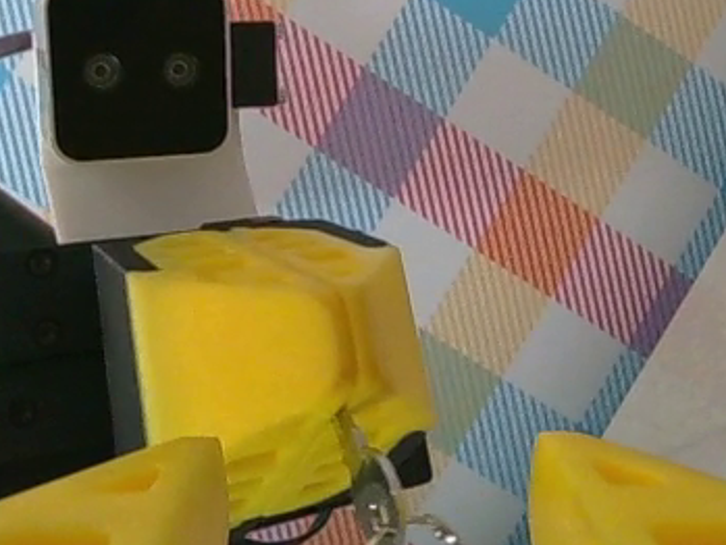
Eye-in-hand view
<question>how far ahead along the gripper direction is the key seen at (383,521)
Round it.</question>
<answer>0.02 m</answer>
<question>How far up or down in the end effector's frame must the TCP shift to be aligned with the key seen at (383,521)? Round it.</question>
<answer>down by 0.03 m</answer>
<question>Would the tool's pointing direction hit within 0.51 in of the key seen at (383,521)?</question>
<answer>no</answer>
